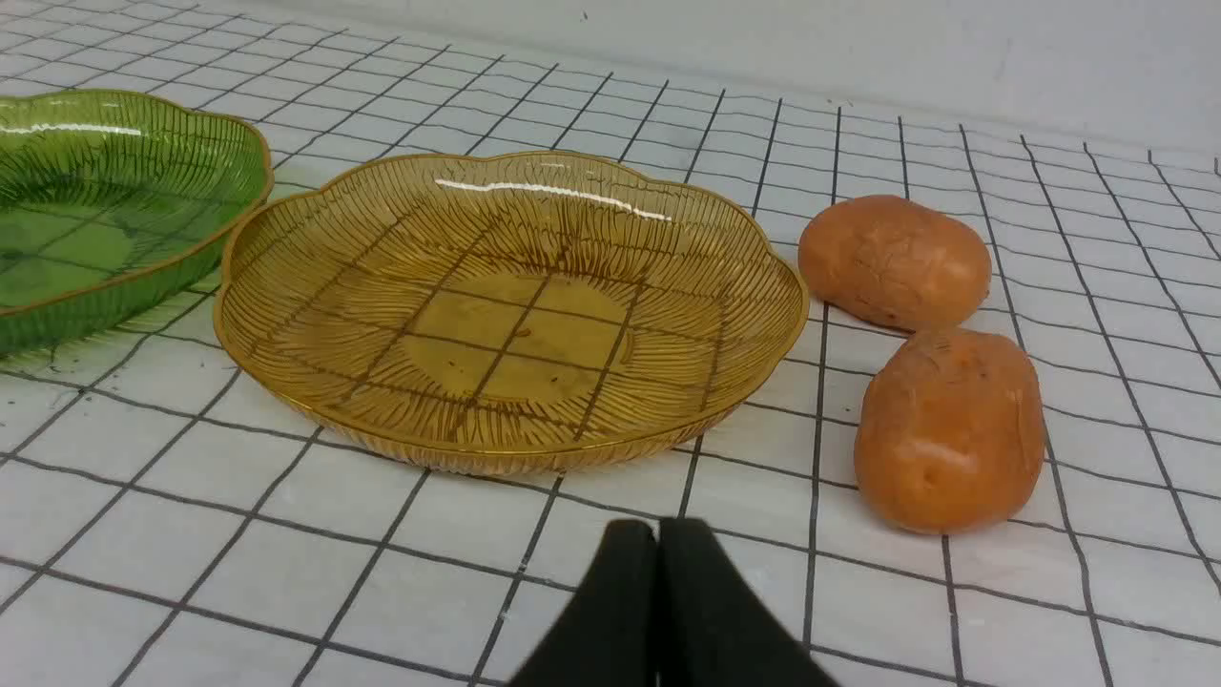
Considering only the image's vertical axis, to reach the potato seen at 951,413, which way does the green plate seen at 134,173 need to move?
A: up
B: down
B
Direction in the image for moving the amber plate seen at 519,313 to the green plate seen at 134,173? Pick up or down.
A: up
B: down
A
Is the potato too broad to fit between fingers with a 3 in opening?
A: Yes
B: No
B
